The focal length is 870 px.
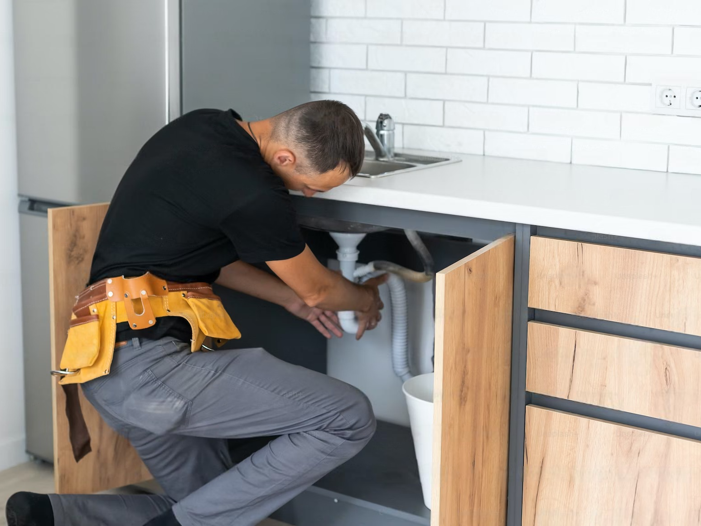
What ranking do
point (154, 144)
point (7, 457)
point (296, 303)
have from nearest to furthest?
point (154, 144), point (296, 303), point (7, 457)

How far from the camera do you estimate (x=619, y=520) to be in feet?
5.65

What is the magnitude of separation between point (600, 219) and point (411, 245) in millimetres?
939

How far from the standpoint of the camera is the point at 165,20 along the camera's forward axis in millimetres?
2170

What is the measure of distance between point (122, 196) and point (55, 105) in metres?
0.68

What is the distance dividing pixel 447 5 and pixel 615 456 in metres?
1.39

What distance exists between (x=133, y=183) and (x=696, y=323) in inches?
46.1

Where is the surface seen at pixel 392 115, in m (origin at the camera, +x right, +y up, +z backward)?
(0.13, 0.45, -2.67)

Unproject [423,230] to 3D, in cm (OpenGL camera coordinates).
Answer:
(16, 7, -188)

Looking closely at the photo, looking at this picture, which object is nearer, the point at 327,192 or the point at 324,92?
the point at 327,192

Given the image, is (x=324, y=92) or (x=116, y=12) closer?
(x=116, y=12)

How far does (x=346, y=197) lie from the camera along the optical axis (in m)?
1.95

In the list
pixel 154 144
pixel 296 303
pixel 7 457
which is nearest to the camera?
pixel 154 144

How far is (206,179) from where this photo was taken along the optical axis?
5.86 ft

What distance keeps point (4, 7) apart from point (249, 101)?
74 centimetres

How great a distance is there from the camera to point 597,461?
68.1 inches

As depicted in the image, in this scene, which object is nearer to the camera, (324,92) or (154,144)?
(154,144)

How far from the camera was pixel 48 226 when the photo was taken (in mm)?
2130

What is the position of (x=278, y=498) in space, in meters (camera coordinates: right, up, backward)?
(-0.16, -0.53, -1.95)

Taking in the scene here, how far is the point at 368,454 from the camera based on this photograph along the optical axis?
8.32 ft

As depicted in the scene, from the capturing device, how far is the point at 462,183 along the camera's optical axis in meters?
1.99

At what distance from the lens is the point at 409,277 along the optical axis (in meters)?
2.44

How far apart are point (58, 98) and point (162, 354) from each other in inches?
36.6
